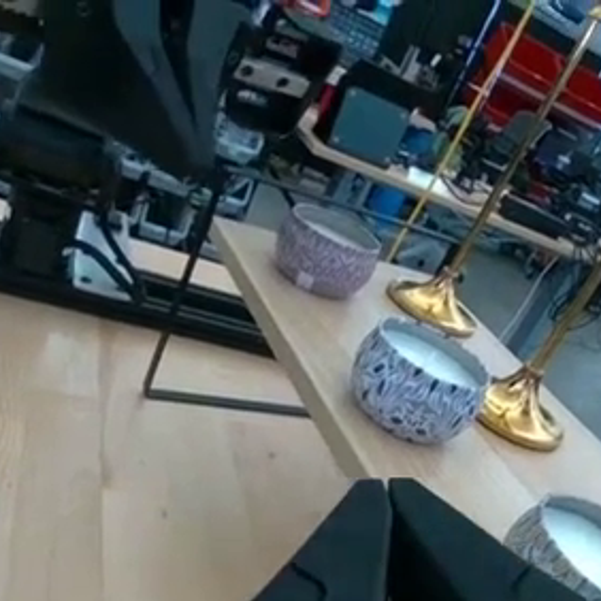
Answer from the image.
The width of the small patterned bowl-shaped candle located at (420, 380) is 5.9 centimetres.
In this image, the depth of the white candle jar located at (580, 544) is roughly 22.6 centimetres.
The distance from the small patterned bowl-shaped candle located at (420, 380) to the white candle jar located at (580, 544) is 9.4 centimetres.
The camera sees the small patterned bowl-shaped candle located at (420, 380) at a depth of 28.9 centimetres.
